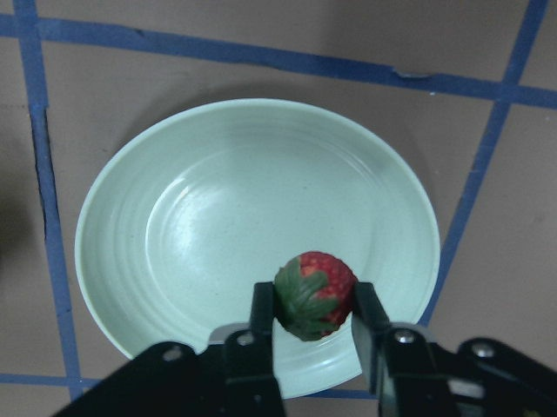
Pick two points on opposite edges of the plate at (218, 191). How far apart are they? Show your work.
Physical span: about 18.2 cm
Opposite edges: (75, 245), (427, 196)
Apparent span = sqrt((427 - 75)^2 + (245 - 196)^2) = 355 px
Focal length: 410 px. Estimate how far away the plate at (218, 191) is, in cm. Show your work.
Distance from the camera = focal length * physical span / apparent span = 410 * 18.2 / 355 = 21.0 cm
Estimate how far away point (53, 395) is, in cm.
29.2
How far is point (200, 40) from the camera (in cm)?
19.1
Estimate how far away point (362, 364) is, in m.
0.135
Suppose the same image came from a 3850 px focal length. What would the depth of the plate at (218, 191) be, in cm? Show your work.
Distance from the camera = focal length * physical span / apparent span = 3850 * 18.2 / 355 = 197.4 cm
